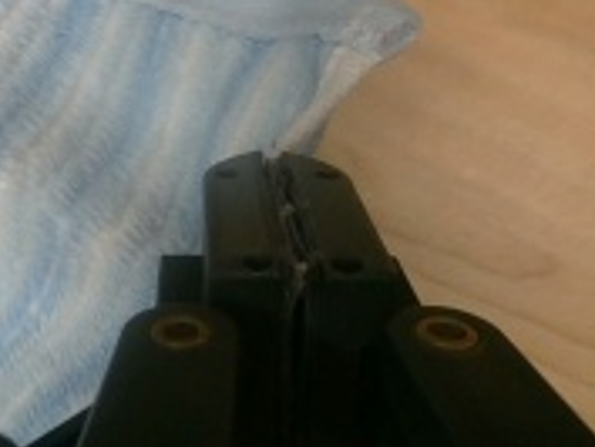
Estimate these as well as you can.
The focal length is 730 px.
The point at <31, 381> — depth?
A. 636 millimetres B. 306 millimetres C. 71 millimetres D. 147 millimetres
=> D. 147 millimetres
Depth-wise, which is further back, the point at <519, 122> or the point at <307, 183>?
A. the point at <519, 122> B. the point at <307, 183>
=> A. the point at <519, 122>
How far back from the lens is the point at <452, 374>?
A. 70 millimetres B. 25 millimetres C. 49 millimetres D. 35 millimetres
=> A. 70 millimetres
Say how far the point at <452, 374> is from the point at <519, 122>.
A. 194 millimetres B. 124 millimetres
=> B. 124 millimetres
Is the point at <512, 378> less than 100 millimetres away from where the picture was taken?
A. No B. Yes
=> B. Yes
